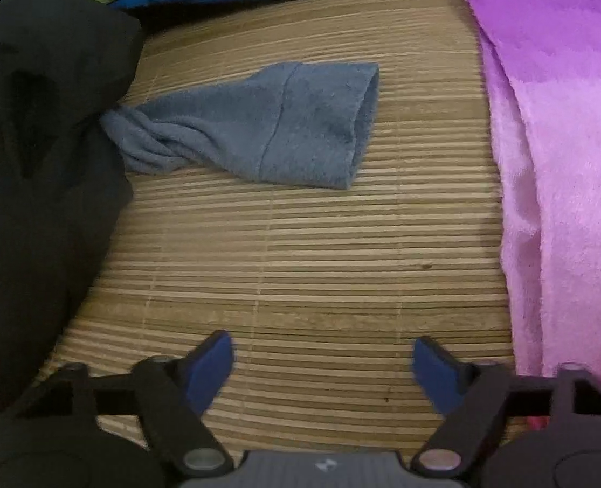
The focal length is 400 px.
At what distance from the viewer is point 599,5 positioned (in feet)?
0.699

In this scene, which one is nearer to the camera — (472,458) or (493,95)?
(472,458)

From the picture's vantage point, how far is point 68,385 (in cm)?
7.9

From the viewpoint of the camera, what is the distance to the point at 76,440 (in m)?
0.059

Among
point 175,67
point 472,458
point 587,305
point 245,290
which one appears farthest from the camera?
point 175,67

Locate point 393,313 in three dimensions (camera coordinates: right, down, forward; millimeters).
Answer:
(40, 30, 169)

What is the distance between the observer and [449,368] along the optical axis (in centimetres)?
9.8

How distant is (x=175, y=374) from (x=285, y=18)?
300mm

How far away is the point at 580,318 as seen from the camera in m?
0.140

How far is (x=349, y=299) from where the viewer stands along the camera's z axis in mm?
178

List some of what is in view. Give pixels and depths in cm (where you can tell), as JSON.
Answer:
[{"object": "slatted mat", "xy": [298, 271], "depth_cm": 19.1}, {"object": "twisted grey cloth", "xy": [270, 127], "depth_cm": 22.7}, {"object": "black garment", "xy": [28, 164]}]

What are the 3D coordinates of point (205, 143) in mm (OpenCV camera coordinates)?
(-59, -61, 237)

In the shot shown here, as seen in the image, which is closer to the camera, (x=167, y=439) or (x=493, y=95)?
(x=167, y=439)

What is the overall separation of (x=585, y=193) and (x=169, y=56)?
1.101ft

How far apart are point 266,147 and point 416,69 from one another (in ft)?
0.357

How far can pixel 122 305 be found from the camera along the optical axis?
0.211 meters

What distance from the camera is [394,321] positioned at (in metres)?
0.168

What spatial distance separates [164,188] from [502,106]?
20.9 cm
